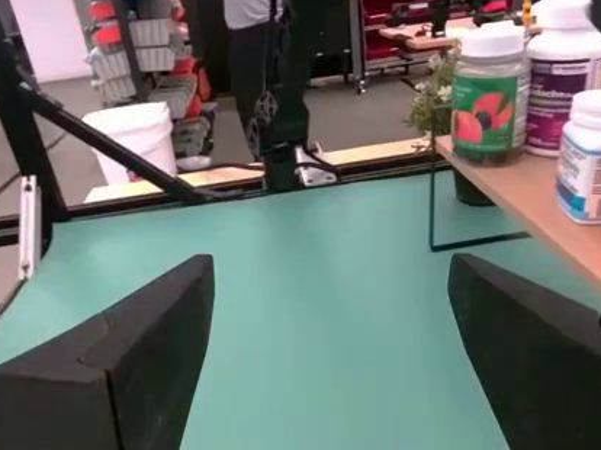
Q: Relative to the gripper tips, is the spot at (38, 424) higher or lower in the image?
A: lower
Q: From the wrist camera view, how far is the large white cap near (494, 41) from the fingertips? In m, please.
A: 0.354 meters
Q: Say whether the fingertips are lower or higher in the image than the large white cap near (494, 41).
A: lower
